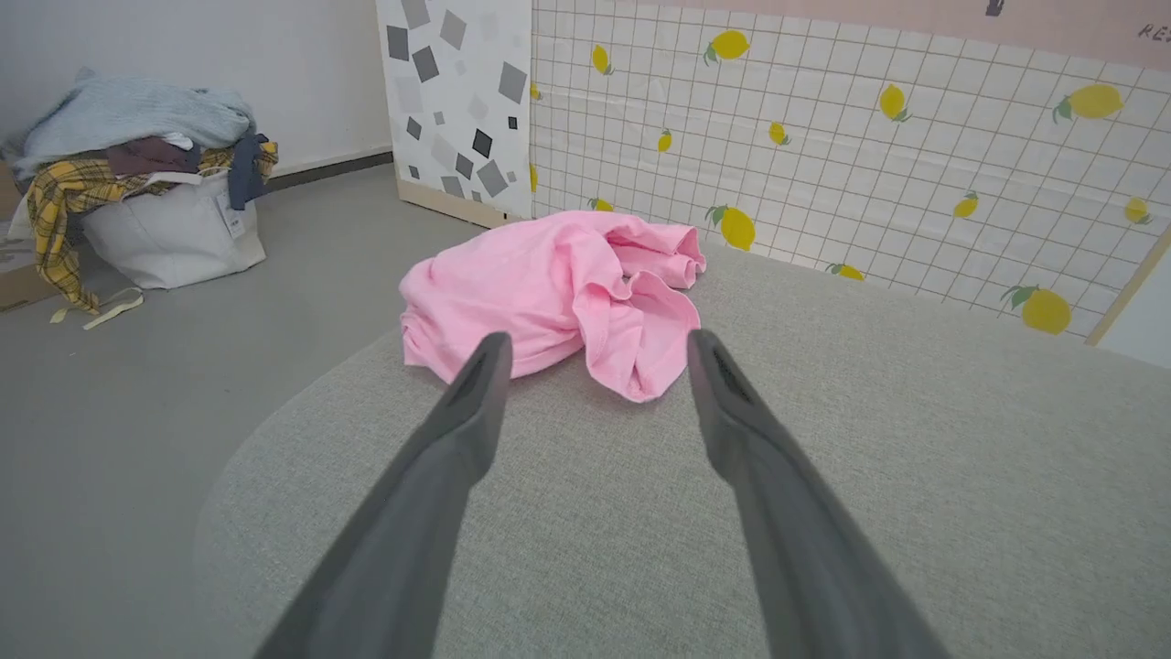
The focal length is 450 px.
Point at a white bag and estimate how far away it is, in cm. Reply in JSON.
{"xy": [173, 243], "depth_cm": 97.2}
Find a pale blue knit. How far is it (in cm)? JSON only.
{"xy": [137, 111], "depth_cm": 86.4}
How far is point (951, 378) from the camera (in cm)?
32.1
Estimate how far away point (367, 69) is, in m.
1.648
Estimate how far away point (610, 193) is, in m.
1.109
